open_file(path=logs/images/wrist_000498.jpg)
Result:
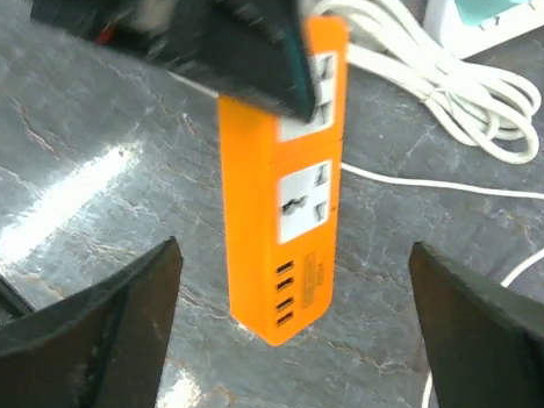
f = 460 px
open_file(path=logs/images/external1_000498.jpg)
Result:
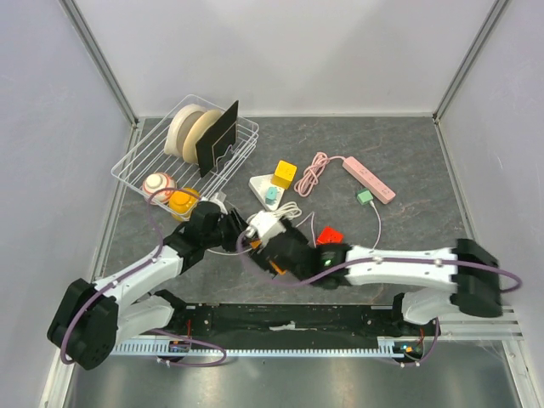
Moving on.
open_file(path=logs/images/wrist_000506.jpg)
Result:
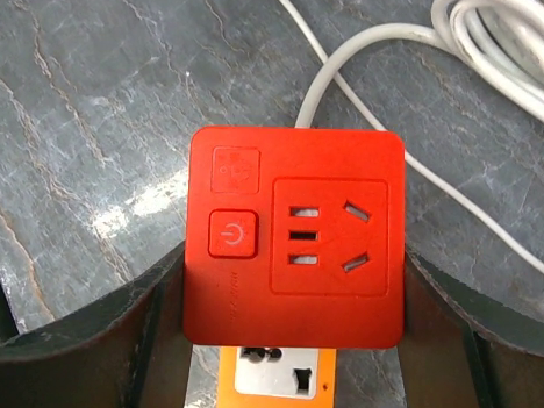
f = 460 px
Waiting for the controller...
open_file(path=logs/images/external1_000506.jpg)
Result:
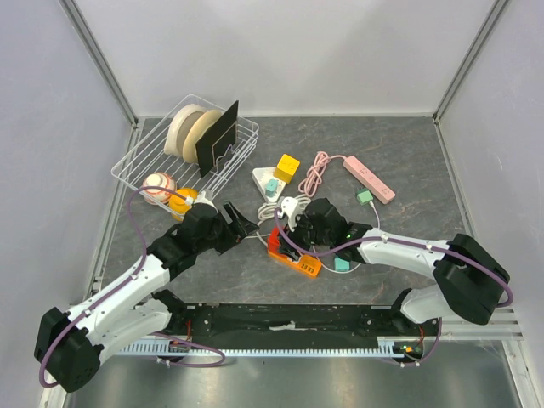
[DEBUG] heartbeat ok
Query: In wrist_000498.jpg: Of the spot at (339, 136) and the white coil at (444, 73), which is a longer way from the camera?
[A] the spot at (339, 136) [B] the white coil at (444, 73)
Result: [B]
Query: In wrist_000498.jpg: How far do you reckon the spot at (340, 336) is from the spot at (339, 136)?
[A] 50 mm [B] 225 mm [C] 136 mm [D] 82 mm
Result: [C]
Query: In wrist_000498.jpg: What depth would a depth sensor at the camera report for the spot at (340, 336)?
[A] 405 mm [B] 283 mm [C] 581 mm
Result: [B]
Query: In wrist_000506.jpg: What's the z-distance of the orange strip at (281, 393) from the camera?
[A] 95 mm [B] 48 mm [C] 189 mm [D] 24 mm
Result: [C]
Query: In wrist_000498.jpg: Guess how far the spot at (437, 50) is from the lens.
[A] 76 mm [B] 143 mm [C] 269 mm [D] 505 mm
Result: [C]
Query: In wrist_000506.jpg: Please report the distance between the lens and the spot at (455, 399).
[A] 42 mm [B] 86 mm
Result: [B]
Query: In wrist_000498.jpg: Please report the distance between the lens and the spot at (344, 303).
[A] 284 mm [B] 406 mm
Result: [A]
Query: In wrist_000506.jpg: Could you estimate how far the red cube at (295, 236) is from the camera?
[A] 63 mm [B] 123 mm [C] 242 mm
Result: [B]
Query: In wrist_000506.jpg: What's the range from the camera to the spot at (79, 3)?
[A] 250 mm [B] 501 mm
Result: [A]
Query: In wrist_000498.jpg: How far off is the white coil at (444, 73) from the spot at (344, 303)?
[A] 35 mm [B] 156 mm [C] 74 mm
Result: [B]
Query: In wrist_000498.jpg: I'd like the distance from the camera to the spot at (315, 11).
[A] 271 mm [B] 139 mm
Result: [A]
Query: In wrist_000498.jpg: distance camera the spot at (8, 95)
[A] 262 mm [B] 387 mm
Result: [A]
